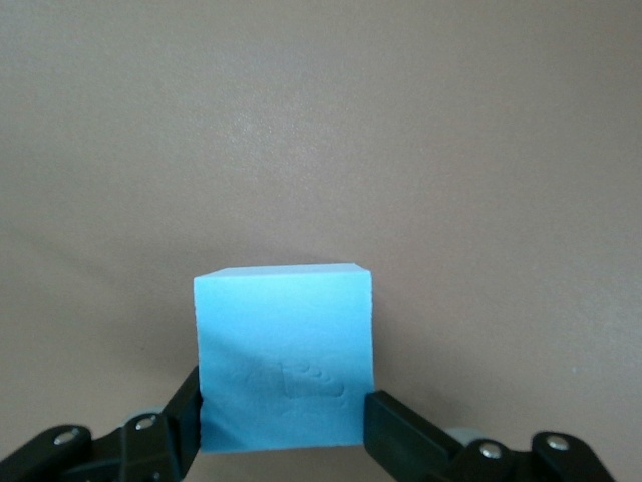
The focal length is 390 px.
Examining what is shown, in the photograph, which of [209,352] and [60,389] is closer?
[209,352]

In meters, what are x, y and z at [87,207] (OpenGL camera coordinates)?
(-0.113, 0.017, -0.184)

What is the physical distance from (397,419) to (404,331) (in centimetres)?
7.4

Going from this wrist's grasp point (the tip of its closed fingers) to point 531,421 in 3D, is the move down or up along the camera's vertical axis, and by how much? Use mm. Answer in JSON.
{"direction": "down", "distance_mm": 29}

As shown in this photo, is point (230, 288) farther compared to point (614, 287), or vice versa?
point (614, 287)

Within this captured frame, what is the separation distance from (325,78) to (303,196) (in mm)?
59

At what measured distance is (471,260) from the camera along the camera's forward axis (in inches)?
7.52

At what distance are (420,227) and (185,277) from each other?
11.6cm

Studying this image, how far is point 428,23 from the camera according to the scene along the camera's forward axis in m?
0.19

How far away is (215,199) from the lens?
0.19m

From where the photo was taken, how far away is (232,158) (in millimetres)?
187

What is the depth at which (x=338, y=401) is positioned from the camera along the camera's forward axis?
0.446ft

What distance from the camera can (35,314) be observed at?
0.18 meters

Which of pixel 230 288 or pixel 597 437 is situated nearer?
pixel 230 288

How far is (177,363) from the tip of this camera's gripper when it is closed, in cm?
6.3

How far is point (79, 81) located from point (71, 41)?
0.78 inches

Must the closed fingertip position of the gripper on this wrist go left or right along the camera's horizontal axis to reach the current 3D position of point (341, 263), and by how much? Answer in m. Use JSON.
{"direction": "right", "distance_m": 0.019}

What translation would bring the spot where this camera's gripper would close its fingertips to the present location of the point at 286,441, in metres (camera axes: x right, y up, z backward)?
(-0.002, -0.009, 0.030)

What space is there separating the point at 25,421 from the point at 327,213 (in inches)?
6.81

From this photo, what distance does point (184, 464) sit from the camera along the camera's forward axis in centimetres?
12.0

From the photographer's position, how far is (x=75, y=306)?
18.3 cm

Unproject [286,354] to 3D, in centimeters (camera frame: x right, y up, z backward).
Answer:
(-1.3, -3.9, -13.6)

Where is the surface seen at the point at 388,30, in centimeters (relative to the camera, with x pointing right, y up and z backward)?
(3.2, 10.5, -19.1)

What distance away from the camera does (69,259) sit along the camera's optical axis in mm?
183

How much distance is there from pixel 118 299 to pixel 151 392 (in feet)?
0.15
